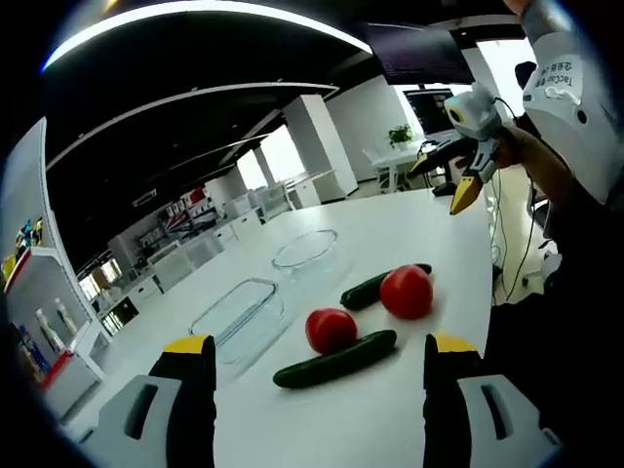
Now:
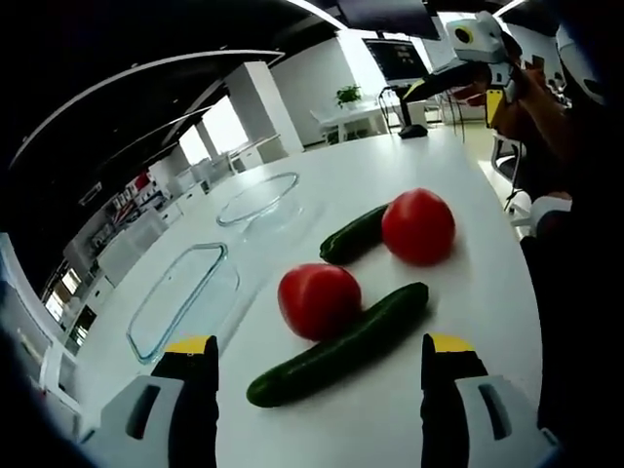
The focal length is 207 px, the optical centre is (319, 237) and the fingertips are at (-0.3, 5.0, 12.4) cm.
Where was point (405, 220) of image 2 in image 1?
[395, 288]
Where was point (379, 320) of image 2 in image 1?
[359, 347]
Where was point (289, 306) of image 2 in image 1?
[310, 331]
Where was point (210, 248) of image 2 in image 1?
[264, 283]
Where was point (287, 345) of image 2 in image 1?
[305, 355]
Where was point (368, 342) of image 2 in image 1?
[349, 360]
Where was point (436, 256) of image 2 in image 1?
[416, 314]
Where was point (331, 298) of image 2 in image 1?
[335, 330]
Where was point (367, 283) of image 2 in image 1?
[364, 324]
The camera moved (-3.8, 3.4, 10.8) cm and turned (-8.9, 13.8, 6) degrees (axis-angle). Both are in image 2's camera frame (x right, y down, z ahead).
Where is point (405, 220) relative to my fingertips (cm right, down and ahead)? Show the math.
In image 1: (395, 288)
Lens distortion: small
With the camera's turn undone = (395, 288) rotated by (8.9, -13.8, -6) degrees = (344, 248)
Shift in x = 344 - 405 = -61 px
Pixels from centre = 344 - 319 = 25 px
Depth = (focal length * move right - pixels from centre * move ahead) / shift = (207 * (-3.8) - 25 * 10.8) / (-61) = (-786.6 - 270) / (-61) = -1056.6 / (-61) = 17.3 cm
Right of the camera ≈ 7.7 cm
Down from the camera ≈ -1.5 cm
Offset = (right, down, depth) - fingertips = (7.7, -1.5, 17.3) - (-0.3, 5.0, 12.4) = (8.0, -6.5, 4.9) cm
Between the fingers? no
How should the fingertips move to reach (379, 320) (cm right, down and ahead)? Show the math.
In image 1: (359, 347)
Lens distortion: too large to triangulate
Depth ≈ 13.5 cm
Right of the camera ≈ 4.3 cm
Down from the camera ≈ 6.0 cm
Offset = (right, down, depth) - fingertips = (4.3, 6.0, 13.5) - (-0.3, 5.0, 12.4) = (4.6, 1.0, 1.1) cm
Between the fingers? maybe
